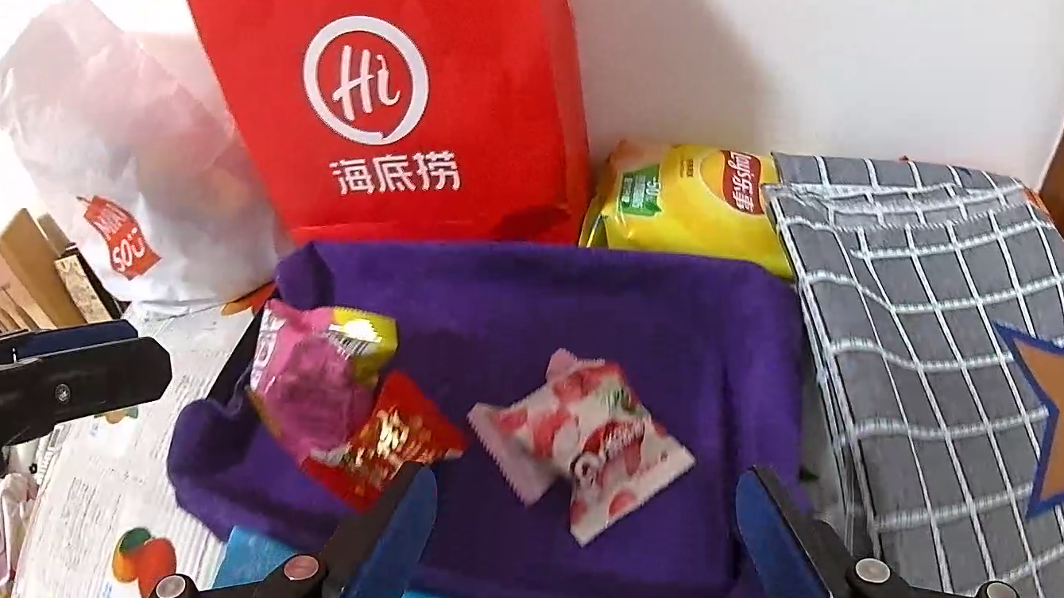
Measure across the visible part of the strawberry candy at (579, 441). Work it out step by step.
Physical size ≈ 7.3 cm
Edge pixels: (539, 388), (632, 512)
Apparent size = √((632 − 539)² + (512 − 388)²) = 155 px
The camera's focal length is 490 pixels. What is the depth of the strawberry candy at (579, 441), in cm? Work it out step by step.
Depth = focal length × physical size ÷ apparent size = 490 × 7.3 ÷ 155 = 23.1 cm
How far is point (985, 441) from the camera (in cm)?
19.9
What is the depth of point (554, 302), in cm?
30.4
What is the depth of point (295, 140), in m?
0.260
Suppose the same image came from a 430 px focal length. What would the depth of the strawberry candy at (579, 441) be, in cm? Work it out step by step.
Depth = focal length × physical size ÷ apparent size = 430 × 7.3 ÷ 155 = 20.3 cm
